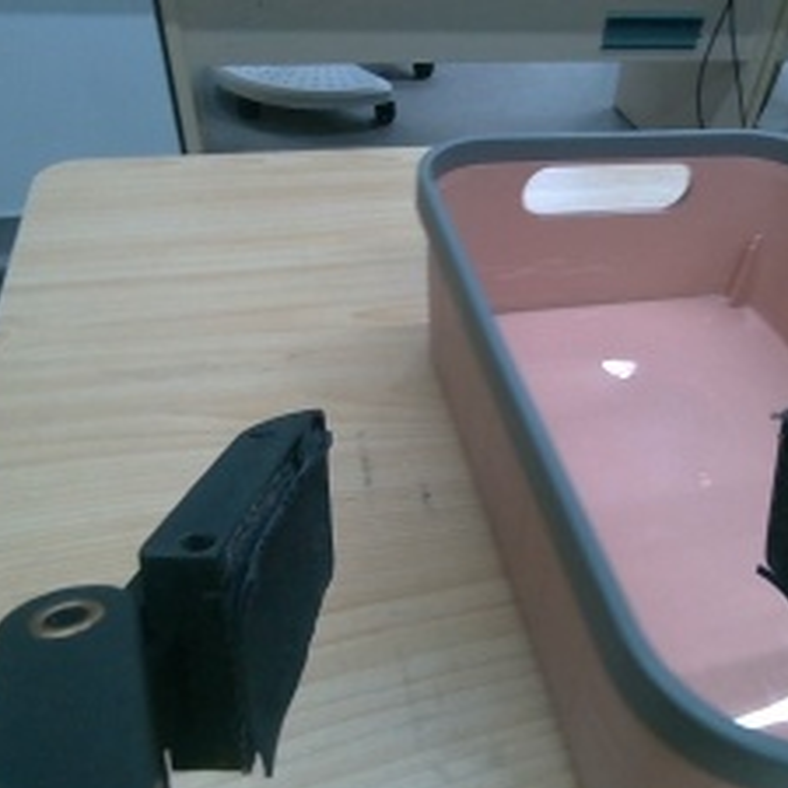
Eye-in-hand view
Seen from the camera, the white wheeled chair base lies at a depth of 1777 millimetres.
